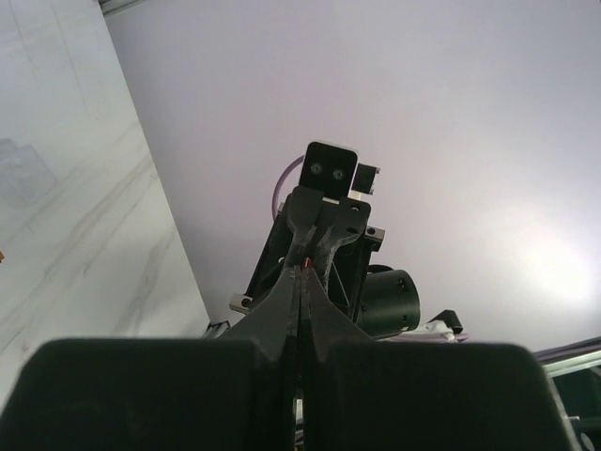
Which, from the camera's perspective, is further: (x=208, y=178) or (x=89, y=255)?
(x=208, y=178)

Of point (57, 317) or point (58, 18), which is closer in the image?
point (57, 317)

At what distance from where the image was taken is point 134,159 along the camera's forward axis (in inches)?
25.49

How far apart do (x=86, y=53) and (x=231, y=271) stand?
467 millimetres

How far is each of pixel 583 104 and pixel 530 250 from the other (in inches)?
12.00

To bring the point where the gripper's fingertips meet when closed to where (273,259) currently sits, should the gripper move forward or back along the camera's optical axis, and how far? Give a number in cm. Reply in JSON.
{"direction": "forward", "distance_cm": 9.5}

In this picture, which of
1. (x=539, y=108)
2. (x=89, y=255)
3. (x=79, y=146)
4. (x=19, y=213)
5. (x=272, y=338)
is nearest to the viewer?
(x=272, y=338)

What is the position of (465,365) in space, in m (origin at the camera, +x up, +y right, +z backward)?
(-0.012, 0.015, -0.032)

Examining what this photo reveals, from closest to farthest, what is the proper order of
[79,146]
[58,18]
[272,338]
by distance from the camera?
[272,338] < [79,146] < [58,18]

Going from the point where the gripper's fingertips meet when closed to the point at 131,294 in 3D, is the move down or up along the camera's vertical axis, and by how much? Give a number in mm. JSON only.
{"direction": "down", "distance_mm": 76}

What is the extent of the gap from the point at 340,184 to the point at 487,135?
1.919ft

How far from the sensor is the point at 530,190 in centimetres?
75.8

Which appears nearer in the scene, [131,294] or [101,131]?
[131,294]

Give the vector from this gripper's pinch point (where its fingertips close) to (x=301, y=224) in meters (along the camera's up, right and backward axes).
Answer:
(0.020, 0.007, -0.072)

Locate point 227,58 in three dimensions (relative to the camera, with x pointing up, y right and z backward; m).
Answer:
(0.337, -0.146, -0.733)

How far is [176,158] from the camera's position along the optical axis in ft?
2.45

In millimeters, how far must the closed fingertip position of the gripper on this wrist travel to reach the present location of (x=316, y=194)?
119

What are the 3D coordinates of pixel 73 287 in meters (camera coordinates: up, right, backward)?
(-0.067, -0.255, -0.410)

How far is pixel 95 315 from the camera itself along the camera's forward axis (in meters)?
0.43

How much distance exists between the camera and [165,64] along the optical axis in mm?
737

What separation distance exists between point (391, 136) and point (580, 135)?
1.236 feet

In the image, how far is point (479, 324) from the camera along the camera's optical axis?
0.81 meters

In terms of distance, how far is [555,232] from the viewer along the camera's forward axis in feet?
2.54

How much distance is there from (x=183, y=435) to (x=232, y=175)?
29.29 inches

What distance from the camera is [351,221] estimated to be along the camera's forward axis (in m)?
0.24

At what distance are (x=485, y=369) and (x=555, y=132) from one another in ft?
2.89

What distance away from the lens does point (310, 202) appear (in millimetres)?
249
